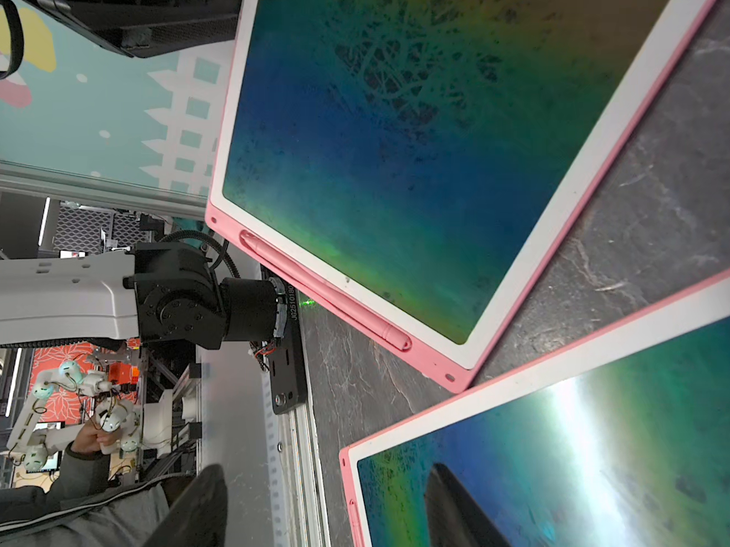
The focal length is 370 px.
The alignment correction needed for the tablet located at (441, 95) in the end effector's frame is 48 millimetres to the right and 84 millimetres up.
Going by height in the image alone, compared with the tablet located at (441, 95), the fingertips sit lower.
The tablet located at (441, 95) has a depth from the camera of 161 millimetres.
